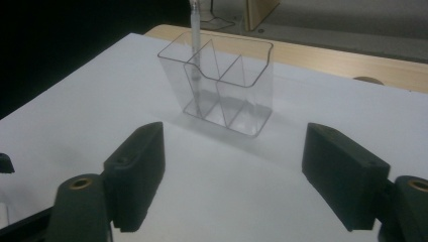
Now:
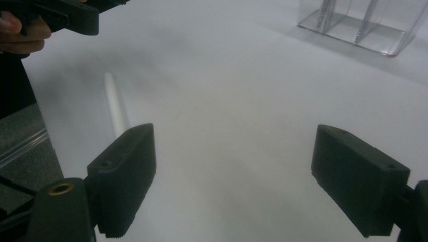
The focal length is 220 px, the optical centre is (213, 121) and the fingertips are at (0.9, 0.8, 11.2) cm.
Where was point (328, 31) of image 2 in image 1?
[206, 116]
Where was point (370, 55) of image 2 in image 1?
[239, 137]
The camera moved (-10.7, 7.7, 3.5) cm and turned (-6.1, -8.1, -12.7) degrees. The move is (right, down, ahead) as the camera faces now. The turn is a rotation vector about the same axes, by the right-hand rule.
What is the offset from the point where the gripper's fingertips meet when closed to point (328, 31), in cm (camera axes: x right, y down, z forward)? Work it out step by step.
In image 1: (206, 116)
Lens distortion: small
With the camera's turn undone = (206, 116) rotated by (6.1, 8.1, 12.7) degrees = (241, 95)
Disparity in x = 241 - 328 = -87 px
Pixels from centre = 241 - 213 = 28 px
Depth = (focal length · move right - pixels from centre · move ahead) / disparity = (220 · (-10.7) - 28 · 3.5) / (-87) = (-2354 - 98) / (-87) = -2452 / (-87) = 28.2 cm
Right of the camera ≈ 15.0 cm
Down from the camera ≈ -11.7 cm
From the fingertips = (right, down, depth) - fingertips = (15.0, -11.7, 28.2) - (0.9, 0.8, 11.2) = (14.1, -12.5, 17.0) cm
Would the fingertips close on that exact spot? no
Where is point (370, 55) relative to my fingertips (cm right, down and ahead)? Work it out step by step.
In image 1: (239, 137)
Lens distortion: small
With the camera's turn undone = (239, 137) rotated by (6.1, 8.1, 12.7) degrees = (269, 123)
Disparity in x = 269 - 370 = -101 px
Pixels from centre = 269 - 213 = 56 px
Depth = (focal length · move right - pixels from centre · move ahead) / disparity = (220 · (-10.7) - 56 · 3.5) / (-101) = (-2354 - 196) / (-101) = -2550 / (-101) = 25.2 cm
Right of the camera ≈ 18.3 cm
Down from the camera ≈ -7.7 cm
From the fingertips = (right, down, depth) - fingertips = (18.3, -7.7, 25.2) - (0.9, 0.8, 11.2) = (17.4, -8.5, 14.0) cm
Would the fingertips close on that exact spot? no
